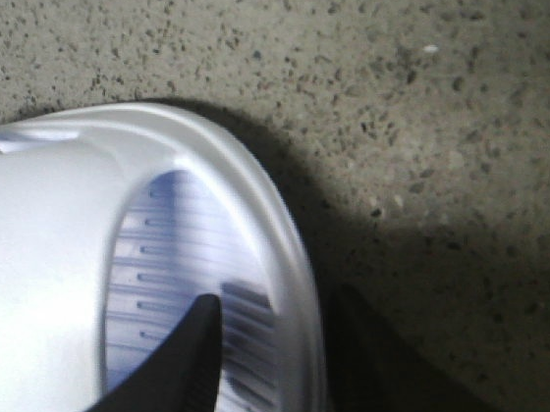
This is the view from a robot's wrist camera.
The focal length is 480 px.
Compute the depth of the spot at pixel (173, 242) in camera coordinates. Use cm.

The spot at pixel (173, 242) sits about 12.8 cm away.

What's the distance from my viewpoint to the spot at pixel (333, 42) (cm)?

12.5 cm or so.

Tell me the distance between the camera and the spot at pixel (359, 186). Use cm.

12.3 cm from the camera.

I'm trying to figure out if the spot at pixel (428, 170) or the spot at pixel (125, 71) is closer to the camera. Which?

The spot at pixel (428, 170) is nearer the lens.

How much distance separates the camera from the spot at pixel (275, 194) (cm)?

I'd estimate 11.4 cm.

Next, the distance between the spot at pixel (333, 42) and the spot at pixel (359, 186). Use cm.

Approximately 3.8 cm.

